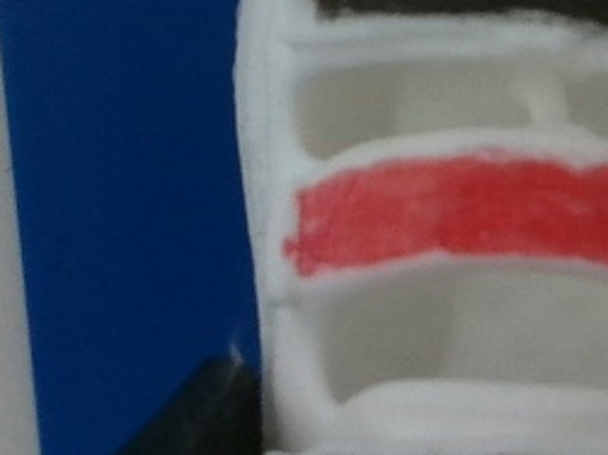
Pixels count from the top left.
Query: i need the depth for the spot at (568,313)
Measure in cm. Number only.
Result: 9.4
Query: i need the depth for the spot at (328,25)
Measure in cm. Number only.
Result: 9.7
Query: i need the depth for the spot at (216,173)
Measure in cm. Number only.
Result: 14.1
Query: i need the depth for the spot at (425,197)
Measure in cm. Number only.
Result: 9.2
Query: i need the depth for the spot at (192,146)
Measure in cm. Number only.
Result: 14.1
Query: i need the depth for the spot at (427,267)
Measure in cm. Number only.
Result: 9.3
